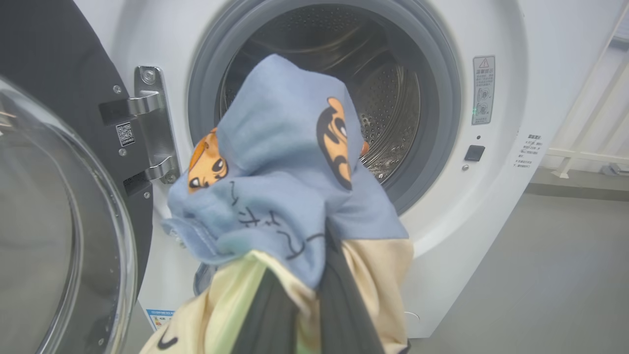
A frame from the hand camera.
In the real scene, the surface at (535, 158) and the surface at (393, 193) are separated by 7.4 in, point to point.
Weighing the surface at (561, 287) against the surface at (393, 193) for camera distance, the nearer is the surface at (393, 193).
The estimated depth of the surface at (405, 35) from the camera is 9.7 in.
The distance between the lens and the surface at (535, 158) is 12.0 in.
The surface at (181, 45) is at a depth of 9.2 in.
